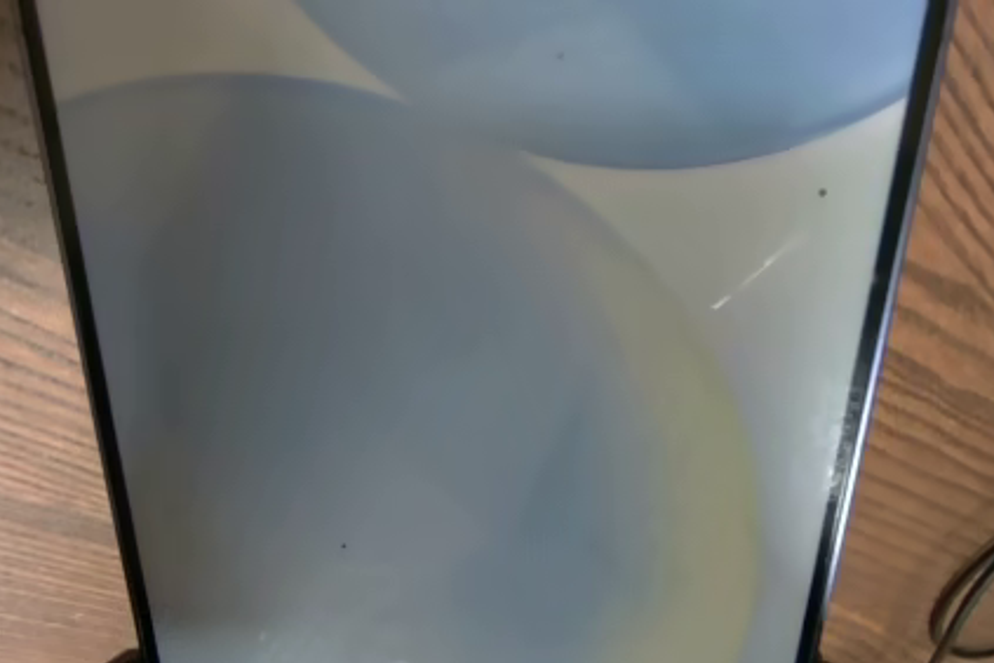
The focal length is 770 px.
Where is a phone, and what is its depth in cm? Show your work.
Position in the image: (489, 424)
Edge pixels: (97, 423), (863, 423)
Size in pixels = 863 - 97 = 766 px
True size ≈ 7.6 cm
Distance = focal length * true size / size in pixels = 770 * 7.6 / 766 = 7.6 cm
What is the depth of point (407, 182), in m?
0.066
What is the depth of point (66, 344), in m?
0.165
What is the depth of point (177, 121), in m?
0.066
